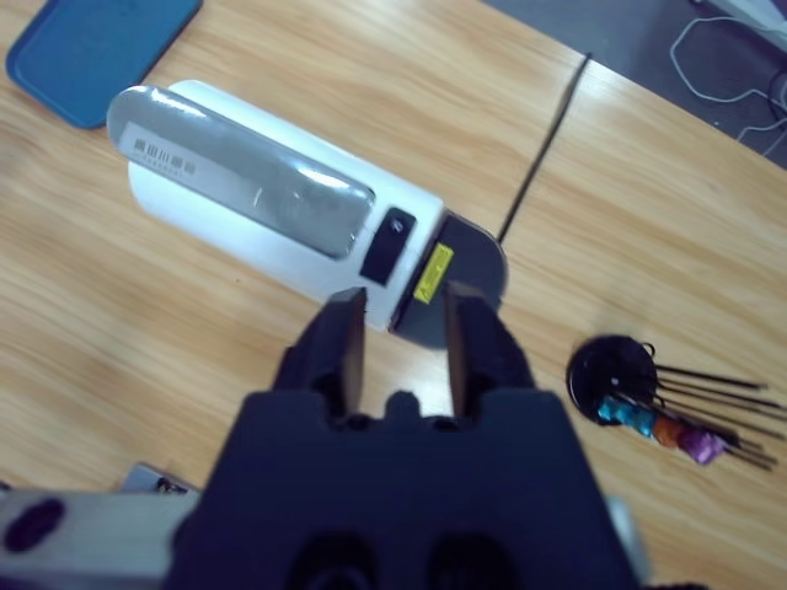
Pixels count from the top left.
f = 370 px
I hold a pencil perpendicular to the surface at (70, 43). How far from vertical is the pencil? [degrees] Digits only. 0
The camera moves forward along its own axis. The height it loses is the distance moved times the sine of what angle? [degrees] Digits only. 87
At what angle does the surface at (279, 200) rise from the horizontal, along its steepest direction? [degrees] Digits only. 8
